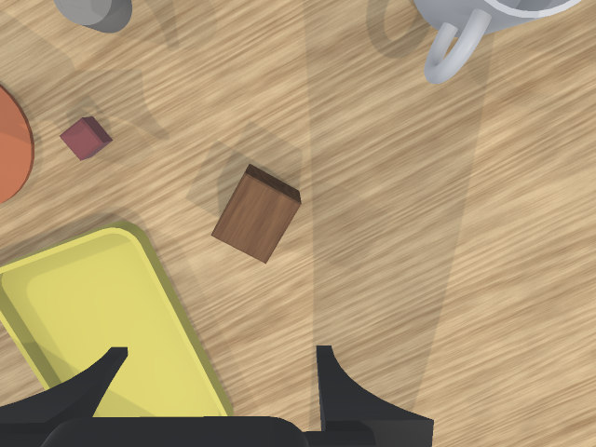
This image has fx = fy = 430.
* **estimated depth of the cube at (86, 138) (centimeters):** 28
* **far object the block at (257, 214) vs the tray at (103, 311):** tray
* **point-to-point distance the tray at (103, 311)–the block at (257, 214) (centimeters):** 15
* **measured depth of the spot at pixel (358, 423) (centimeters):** 11
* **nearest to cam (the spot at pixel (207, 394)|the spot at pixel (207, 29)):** spot at pixel (207, 29)
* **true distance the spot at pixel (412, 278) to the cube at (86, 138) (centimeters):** 25
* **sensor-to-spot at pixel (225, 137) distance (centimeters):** 30
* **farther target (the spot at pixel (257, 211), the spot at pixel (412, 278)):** spot at pixel (412, 278)
